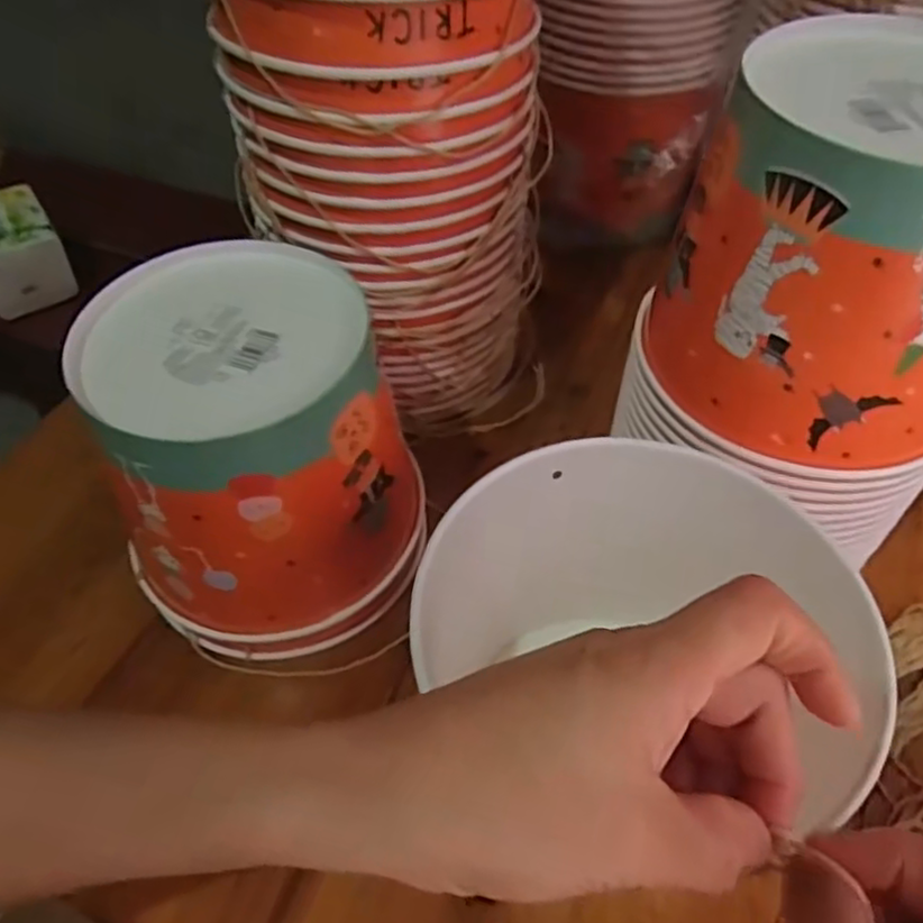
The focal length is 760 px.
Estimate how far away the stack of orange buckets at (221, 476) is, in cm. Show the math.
Edges: (180, 249), (315, 653)
Actual size ≈ 21.7 cm
Size in pixels = sqrt((315 - 180)^2 + (653 - 249)^2) = 426 px
Depth = focal length * actual size / size in pixels = 760 * 21.7 / 426 = 38.7 cm
